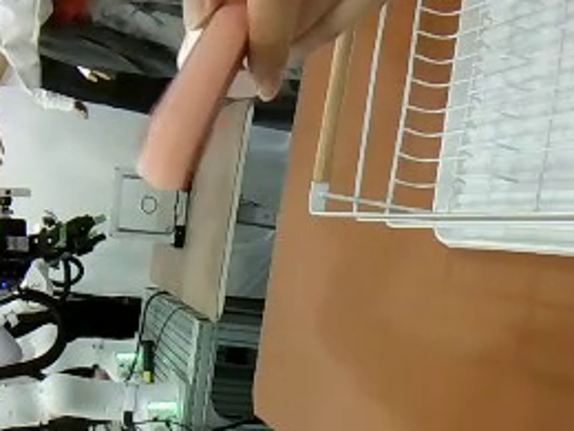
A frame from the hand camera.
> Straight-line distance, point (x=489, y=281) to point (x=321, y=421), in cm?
Straight line: 37.2cm.
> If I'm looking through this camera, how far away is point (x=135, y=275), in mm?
About 3489mm from the camera.
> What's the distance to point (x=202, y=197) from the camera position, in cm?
I'd estimate 249.4cm.
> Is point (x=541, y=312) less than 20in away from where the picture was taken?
no
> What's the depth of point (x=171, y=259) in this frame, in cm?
Maybe 273.6cm.
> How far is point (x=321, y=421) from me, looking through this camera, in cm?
It's about 97.0cm away.
